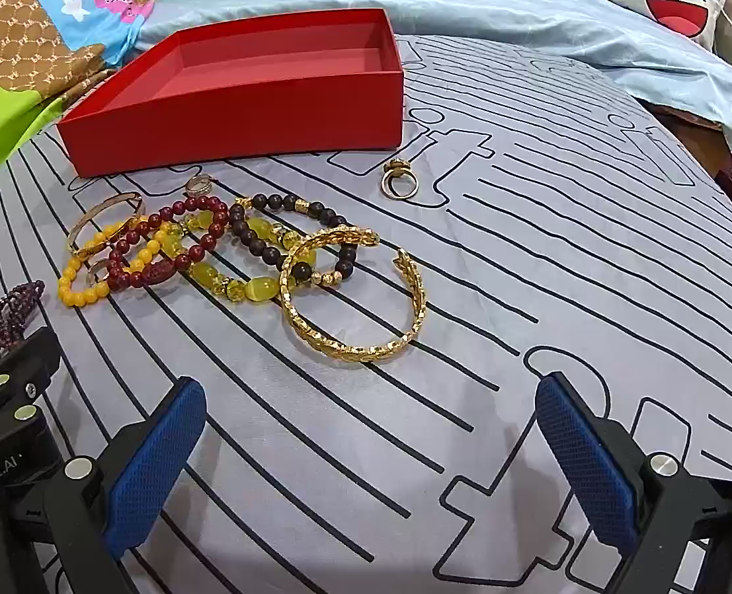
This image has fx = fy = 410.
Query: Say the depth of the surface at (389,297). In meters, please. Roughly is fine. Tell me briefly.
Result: Along the camera's viewing axis, the surface at (389,297) is 0.17 meters out.
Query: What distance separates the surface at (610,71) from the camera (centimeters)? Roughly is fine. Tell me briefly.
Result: Looking through the camera, the surface at (610,71) is about 48 centimeters away.
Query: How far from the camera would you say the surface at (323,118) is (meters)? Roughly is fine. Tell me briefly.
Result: The camera sees the surface at (323,118) at a depth of 0.22 meters.
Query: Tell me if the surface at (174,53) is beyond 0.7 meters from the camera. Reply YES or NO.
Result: NO
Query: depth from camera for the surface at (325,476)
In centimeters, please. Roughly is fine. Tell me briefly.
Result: The depth of the surface at (325,476) is 12 centimeters.
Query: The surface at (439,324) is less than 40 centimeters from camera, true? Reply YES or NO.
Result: YES
